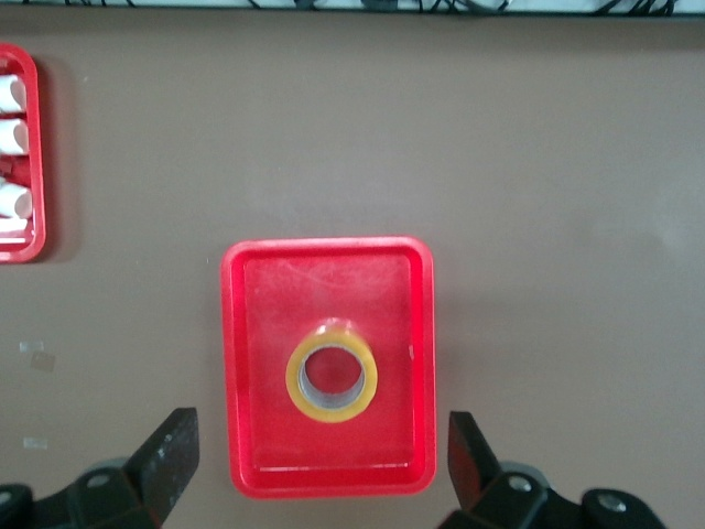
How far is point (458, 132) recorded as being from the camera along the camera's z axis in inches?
21.88

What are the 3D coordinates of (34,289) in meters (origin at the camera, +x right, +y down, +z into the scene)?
(-0.426, 0.031, 0.561)

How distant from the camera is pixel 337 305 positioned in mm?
565

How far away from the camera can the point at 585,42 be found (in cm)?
55.2

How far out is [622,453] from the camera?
0.578m

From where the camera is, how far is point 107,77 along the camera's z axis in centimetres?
54.8

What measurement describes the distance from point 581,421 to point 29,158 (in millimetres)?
804

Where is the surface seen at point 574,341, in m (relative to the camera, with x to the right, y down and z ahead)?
(0.295, 0.101, 0.571)

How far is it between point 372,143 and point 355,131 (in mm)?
28

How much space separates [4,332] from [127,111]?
0.336 m

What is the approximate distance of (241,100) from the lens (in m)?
0.551

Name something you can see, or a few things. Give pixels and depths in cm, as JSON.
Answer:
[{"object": "tape", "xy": [295, 386], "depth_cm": 52.0}, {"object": "tray", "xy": [256, 320], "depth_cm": 56.4}]

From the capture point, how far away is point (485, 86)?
21.78 inches

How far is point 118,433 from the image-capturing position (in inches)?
22.47

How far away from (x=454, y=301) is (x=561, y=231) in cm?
16.9
